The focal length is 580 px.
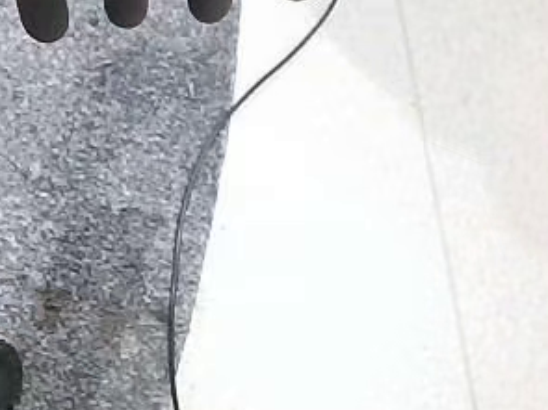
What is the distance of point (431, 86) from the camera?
2.408ft

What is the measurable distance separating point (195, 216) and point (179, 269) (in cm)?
5.4

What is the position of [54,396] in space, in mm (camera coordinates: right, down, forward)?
(-188, 165, 501)

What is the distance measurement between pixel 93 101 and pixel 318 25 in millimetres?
281

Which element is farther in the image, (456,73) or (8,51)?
(456,73)

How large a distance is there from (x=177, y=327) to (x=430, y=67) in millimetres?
431

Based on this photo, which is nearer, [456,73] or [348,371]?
[348,371]

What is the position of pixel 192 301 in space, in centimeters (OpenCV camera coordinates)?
(-7.8, 9.2, 56.5)

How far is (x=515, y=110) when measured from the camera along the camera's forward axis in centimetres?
78.1

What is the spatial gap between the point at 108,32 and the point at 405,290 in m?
0.415

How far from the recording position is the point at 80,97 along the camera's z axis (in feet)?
1.760

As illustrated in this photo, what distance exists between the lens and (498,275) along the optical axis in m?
0.733

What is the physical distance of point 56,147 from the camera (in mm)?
522

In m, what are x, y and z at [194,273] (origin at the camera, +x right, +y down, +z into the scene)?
(-0.077, 0.066, 0.568)

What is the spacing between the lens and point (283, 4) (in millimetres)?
656

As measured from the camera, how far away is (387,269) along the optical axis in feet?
2.215

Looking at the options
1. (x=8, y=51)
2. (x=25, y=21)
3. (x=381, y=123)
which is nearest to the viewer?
(x=25, y=21)

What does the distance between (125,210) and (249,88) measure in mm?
191

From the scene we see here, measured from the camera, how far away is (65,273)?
0.513 meters

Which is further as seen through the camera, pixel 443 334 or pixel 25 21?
pixel 443 334

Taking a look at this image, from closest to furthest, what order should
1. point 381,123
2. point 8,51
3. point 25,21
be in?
point 25,21 < point 8,51 < point 381,123

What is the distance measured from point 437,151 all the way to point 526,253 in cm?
15.3

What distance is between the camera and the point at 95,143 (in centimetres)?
53.7
